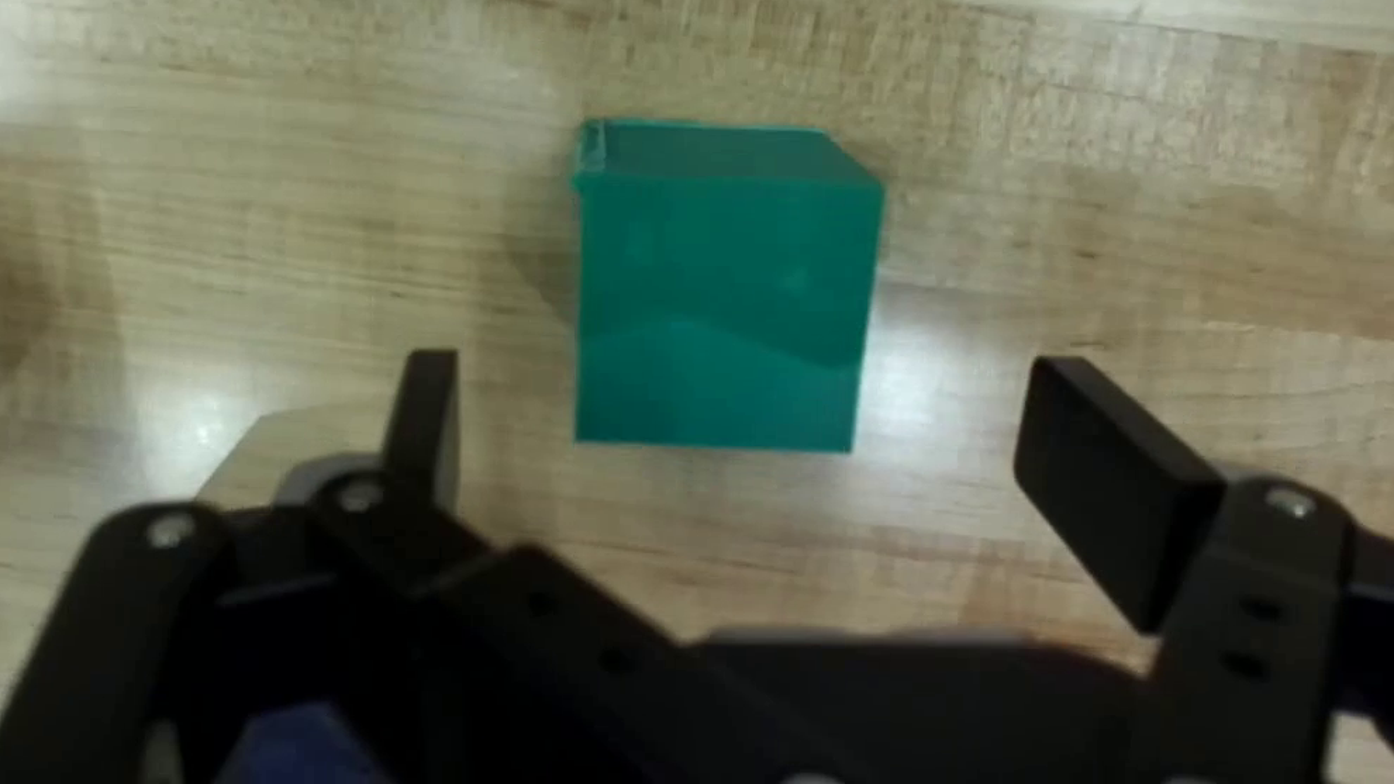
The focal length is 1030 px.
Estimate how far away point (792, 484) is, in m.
0.214
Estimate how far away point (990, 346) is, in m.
0.203
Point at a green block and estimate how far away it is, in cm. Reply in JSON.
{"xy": [730, 211], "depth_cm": 14.5}
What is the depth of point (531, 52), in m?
0.192
